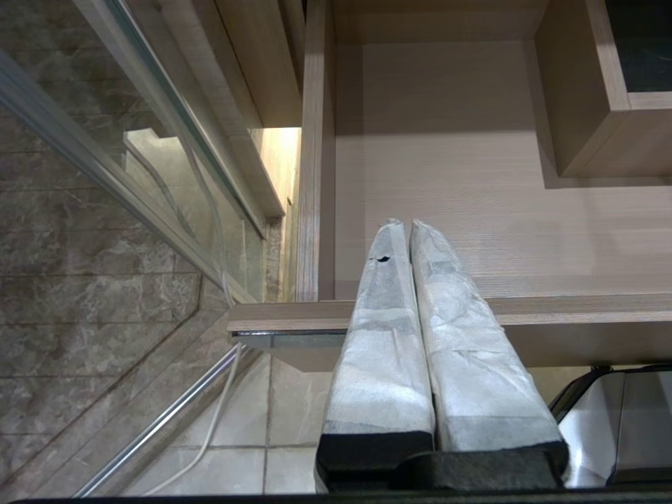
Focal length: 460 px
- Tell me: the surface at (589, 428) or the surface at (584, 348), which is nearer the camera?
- The surface at (584, 348)
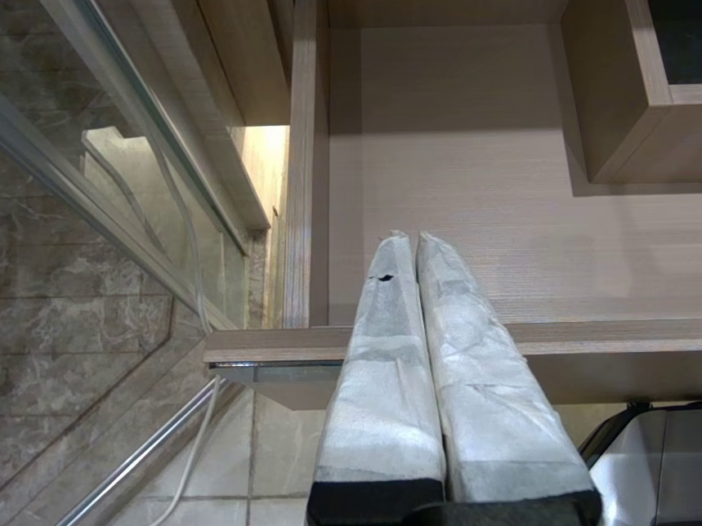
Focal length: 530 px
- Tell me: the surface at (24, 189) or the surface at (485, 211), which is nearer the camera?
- The surface at (485, 211)
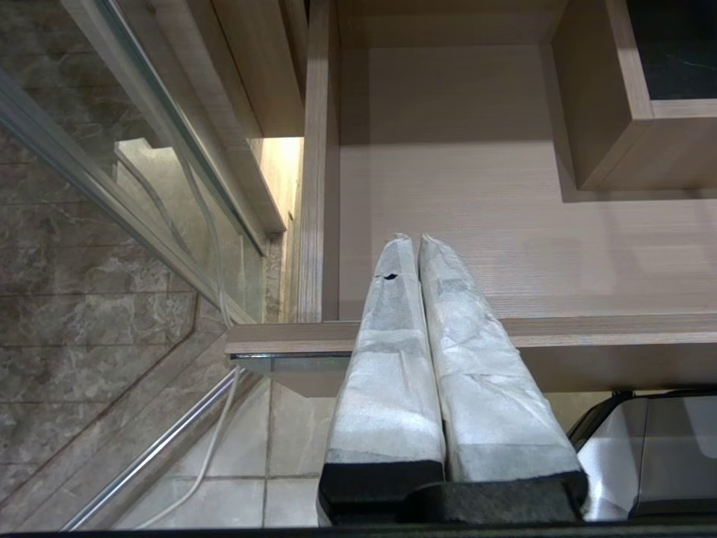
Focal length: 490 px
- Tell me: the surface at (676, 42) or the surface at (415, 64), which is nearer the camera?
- The surface at (676, 42)
